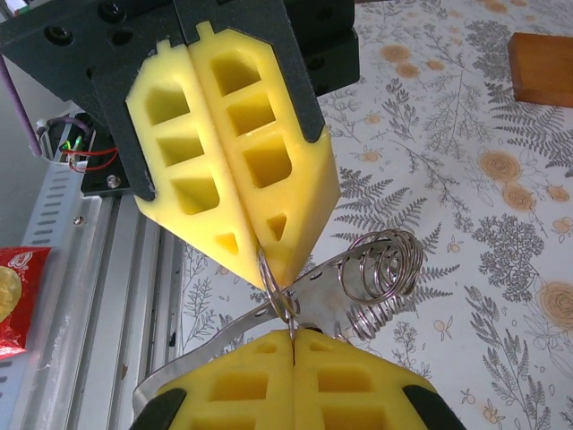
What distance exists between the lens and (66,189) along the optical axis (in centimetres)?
36.3

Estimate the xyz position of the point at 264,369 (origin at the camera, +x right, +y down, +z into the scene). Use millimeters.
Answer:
(-5, 31, 71)

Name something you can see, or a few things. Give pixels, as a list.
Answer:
- flat silvery metal strip [206, 351]

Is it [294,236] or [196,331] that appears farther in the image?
[196,331]

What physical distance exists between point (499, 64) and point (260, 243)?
50.0cm

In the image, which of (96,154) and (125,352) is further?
(96,154)

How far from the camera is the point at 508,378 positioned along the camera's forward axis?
0.25 meters

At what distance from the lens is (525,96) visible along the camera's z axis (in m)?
0.40

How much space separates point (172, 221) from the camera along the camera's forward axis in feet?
0.28

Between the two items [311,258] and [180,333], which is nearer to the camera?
[180,333]

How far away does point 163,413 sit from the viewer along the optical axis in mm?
57

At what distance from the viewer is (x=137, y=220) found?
1.113 feet

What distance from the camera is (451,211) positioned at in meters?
0.33

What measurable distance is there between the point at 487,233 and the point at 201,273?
257mm

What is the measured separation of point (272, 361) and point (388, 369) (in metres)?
0.02

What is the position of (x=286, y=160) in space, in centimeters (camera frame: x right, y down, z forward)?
(-0.1, -1.4, 9.0)

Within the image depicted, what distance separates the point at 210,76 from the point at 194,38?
11 millimetres

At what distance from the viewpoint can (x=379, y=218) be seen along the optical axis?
327mm
